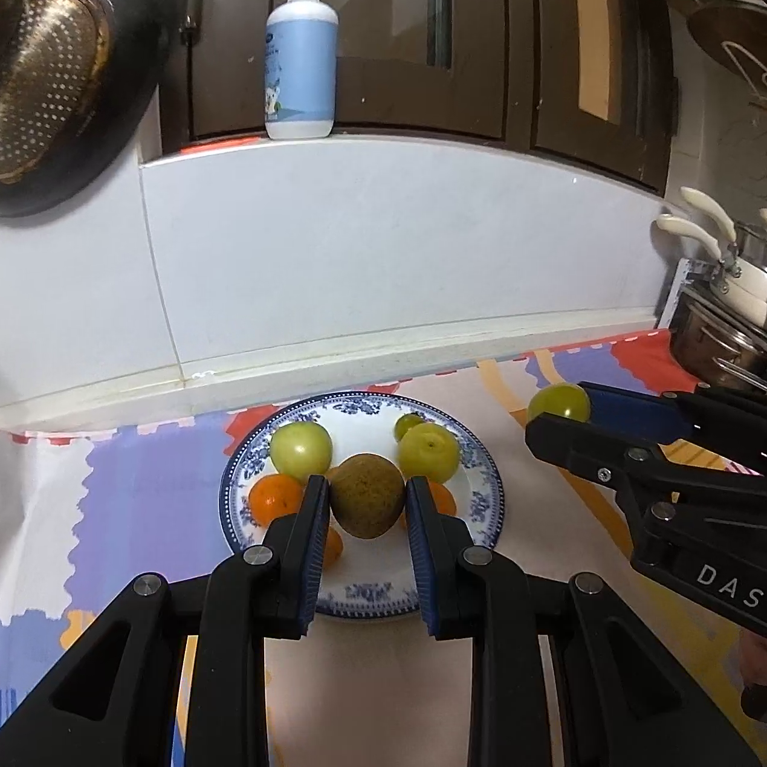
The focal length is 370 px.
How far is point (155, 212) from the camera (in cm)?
23.3
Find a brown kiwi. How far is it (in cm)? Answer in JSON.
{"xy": [368, 495], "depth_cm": 11.1}
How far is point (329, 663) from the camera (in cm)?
17.8
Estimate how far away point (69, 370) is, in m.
0.278
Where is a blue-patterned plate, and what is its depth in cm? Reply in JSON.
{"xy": [483, 495], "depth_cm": 27.1}
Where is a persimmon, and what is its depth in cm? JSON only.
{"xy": [275, 499], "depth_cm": 23.7}
